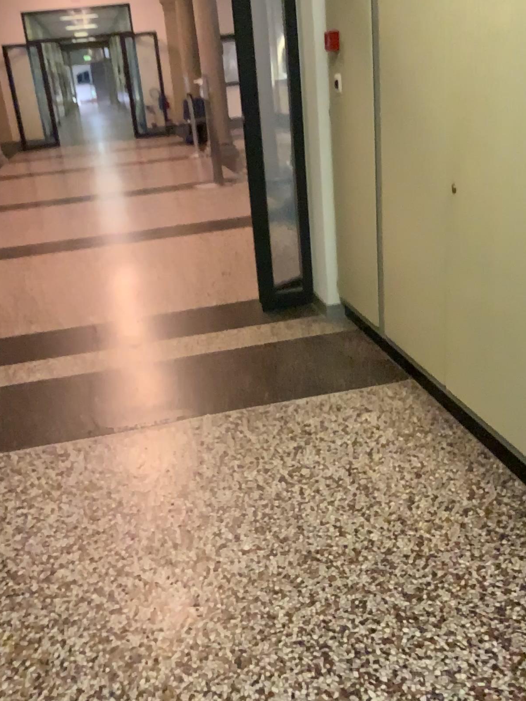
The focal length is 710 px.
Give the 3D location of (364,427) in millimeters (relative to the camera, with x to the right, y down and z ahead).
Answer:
(410, 310, 2871)

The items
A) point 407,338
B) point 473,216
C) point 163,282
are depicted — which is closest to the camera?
point 473,216

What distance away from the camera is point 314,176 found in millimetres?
3947

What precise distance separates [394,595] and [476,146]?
1415 mm

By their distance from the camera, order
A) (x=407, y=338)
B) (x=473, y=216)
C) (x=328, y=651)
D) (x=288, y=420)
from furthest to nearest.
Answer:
1. (x=407, y=338)
2. (x=288, y=420)
3. (x=473, y=216)
4. (x=328, y=651)

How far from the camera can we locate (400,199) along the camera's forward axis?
2989 mm

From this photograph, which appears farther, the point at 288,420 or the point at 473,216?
the point at 288,420

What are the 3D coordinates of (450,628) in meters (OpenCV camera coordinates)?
(0.49, 0.73, 1.88)

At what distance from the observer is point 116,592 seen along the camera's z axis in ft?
6.94

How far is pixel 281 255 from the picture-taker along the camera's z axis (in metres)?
4.42

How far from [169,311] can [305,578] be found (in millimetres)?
2541

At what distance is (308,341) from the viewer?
3758 mm

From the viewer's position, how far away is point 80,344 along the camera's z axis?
4.00m

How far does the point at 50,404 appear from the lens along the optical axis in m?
3.31

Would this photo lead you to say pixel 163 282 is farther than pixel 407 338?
Yes

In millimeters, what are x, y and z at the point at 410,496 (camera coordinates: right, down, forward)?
(501, 495, 2418)

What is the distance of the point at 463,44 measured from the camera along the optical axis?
7.39 feet

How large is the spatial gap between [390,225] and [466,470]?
117 centimetres

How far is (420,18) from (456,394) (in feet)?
4.60

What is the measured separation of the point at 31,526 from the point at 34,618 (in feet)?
1.54

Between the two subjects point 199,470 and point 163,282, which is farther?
point 163,282

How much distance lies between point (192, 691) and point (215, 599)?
0.32 metres

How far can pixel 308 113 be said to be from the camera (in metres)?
3.79
